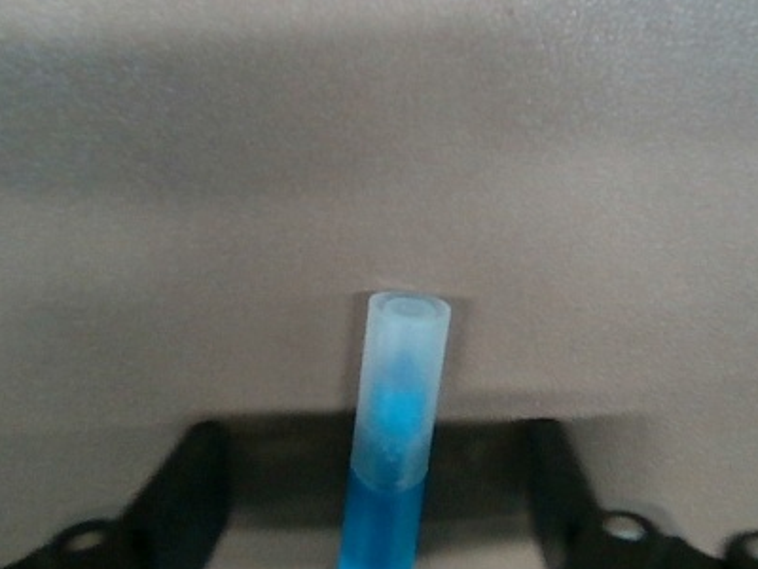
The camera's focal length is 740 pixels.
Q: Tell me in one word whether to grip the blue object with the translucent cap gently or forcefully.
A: Gently
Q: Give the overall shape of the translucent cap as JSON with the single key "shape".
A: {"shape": "cylindrical"}
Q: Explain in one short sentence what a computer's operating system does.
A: It manages the computer's hardware and lets other programs run.
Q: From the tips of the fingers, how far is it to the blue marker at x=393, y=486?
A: ~2.9 cm
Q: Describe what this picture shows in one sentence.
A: A blue marker or pen with a translucent cap is between two dark gripper fingers, against a plain greyish-beige surface.
